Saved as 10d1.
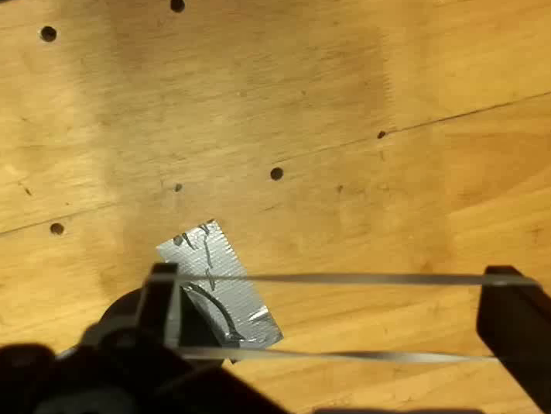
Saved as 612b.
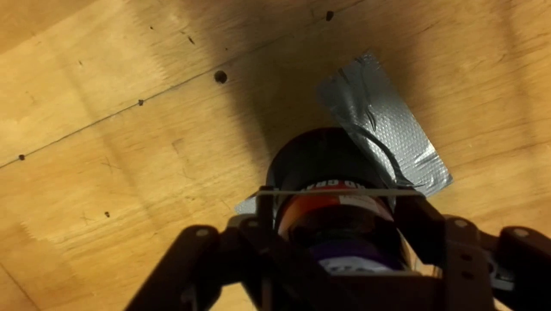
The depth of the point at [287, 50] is 0.23 metres.
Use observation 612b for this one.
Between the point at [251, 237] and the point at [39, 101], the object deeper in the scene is the point at [39, 101].
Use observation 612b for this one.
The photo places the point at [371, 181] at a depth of 0.19 metres.
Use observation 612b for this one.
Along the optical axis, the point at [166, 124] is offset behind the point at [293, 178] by 0.05 metres.
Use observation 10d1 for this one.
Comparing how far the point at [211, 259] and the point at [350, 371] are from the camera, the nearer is the point at [211, 259].
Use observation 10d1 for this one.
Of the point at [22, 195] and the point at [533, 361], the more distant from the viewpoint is the point at [22, 195].
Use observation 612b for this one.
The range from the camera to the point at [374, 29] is 0.22 metres.
